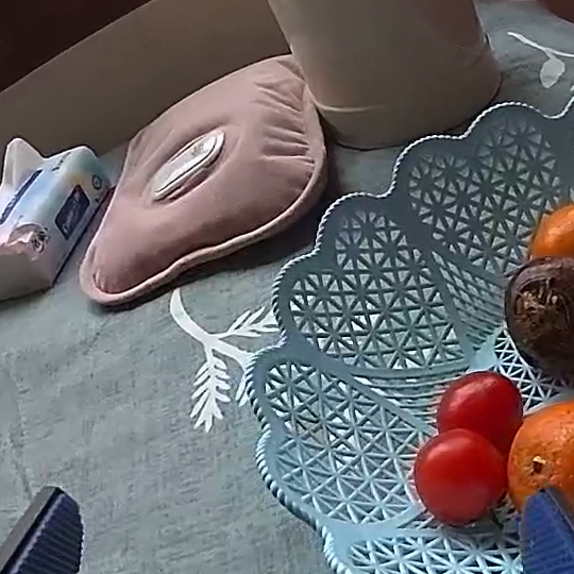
Query: Would the red tomato at x=458, y=469 turn out too wide for fingers spreading to 0.4 in? Yes or no?
Result: yes
Query: In the image, going from the red tomato at x=458, y=469 to the light blue lattice basket at x=393, y=305, is the direction up or down?
Result: up
